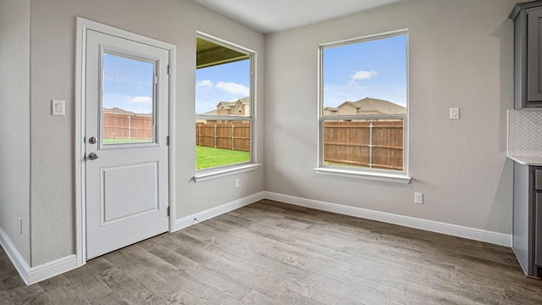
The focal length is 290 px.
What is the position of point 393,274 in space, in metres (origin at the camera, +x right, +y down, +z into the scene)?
(0.98, 0.98, 2.29)

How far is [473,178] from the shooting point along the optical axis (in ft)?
9.81

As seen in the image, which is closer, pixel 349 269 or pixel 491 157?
pixel 349 269

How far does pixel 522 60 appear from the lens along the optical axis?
2.47 metres

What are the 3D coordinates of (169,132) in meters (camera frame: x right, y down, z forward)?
(-1.11, -0.22, 3.13)

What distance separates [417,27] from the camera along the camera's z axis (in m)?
3.23

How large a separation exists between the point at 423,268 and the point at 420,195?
44.5 inches

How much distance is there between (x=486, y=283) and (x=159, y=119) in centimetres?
322

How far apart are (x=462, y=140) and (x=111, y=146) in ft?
11.5

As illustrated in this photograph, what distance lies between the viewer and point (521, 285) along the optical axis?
2.12 meters

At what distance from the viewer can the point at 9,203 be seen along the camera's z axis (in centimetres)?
256

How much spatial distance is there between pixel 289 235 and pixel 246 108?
2.06 metres

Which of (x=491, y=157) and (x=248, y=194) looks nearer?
(x=491, y=157)

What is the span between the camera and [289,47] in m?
4.26

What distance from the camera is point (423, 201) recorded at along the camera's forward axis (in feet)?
10.8

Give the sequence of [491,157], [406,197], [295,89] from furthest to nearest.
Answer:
[295,89] → [406,197] → [491,157]

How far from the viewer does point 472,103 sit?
2959 millimetres

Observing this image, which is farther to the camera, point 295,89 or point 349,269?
point 295,89

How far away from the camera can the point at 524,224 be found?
2.35 m

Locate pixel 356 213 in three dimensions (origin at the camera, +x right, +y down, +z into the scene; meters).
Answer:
(1.12, 0.80, 3.76)

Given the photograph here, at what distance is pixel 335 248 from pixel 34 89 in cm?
285

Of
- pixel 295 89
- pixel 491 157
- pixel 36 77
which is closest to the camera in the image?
pixel 36 77

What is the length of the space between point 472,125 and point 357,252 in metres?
1.77
